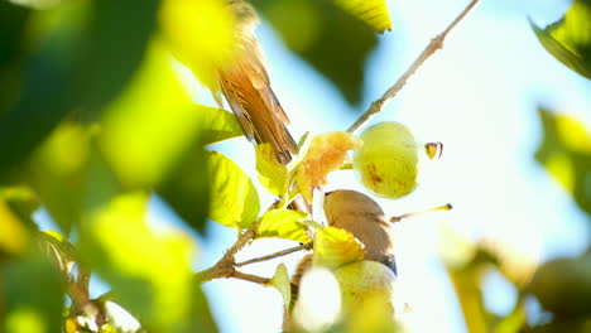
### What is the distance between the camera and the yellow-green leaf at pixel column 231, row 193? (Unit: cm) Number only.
66.6

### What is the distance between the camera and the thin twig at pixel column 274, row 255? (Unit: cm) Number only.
67.3

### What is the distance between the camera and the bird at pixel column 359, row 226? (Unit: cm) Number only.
70.1

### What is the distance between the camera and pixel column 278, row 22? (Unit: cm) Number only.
35.0

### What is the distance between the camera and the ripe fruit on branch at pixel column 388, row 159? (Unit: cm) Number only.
66.6

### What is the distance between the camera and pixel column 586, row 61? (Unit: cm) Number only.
40.3

